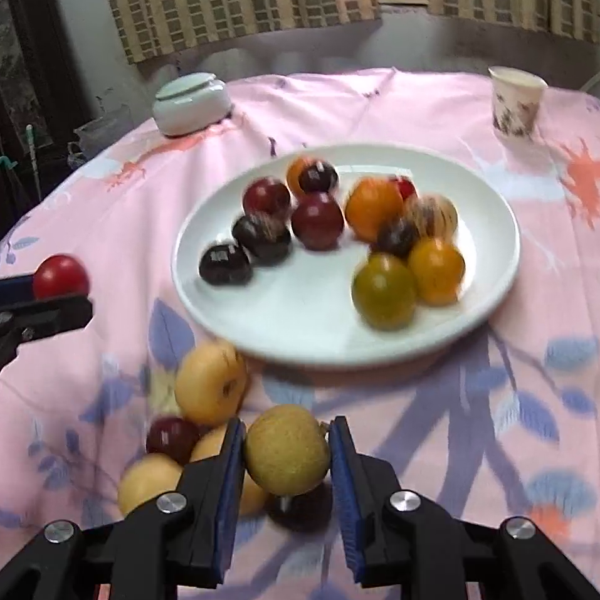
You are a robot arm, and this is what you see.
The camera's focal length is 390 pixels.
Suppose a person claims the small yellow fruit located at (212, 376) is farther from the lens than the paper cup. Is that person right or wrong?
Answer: Wrong.
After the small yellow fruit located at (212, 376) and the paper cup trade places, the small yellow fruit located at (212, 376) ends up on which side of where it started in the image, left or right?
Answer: Right.
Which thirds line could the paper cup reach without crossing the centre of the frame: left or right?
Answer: Right.
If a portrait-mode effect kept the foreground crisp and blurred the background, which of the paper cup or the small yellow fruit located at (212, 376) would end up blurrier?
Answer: The paper cup.
